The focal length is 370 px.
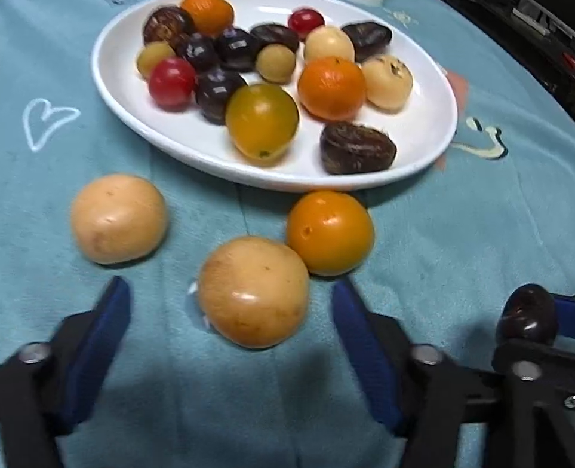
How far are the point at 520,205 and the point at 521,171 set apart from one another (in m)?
0.04

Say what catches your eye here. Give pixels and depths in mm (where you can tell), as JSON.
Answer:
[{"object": "orange fruit", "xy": [329, 232], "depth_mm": 154}, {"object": "white plate", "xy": [134, 104]}, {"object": "tan fruit", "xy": [252, 291], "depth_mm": 131}]

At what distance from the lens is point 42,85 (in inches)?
8.25

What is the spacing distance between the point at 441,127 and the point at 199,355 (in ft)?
0.63

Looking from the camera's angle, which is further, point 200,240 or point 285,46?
point 285,46

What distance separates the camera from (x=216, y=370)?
0.14m

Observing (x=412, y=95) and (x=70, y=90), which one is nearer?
(x=70, y=90)

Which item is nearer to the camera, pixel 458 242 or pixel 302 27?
pixel 458 242

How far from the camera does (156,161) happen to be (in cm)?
19.0

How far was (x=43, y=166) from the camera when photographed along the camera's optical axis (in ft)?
0.57

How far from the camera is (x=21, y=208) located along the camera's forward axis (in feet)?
0.51

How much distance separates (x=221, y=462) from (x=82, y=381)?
7.7 centimetres

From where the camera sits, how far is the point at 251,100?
17.3 cm

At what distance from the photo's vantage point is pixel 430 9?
1.301 feet

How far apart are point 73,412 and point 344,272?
129 millimetres

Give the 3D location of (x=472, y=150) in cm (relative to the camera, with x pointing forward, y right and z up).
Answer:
(23.7, 13.5, 5.5)

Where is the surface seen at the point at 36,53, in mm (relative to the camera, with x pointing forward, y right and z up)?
(231, -211, 150)

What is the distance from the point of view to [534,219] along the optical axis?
0.729 feet
